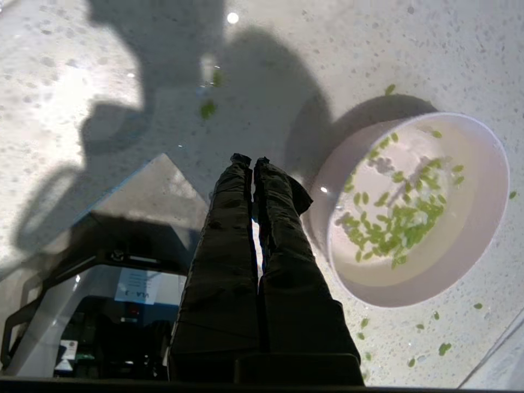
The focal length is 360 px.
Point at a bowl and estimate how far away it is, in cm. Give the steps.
Position in the image: (442, 141)
Edges: (367, 127), (460, 278)
Span in the image = √((460 − 367)² + (278 − 127)²) = 177 px
True span ≈ 12.1 cm
Depth = focal length × true span ÷ span in the image = 360 × 12.1 ÷ 177 = 24.6 cm
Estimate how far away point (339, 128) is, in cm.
23.7
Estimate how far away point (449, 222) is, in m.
0.248
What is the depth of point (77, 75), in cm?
18.5
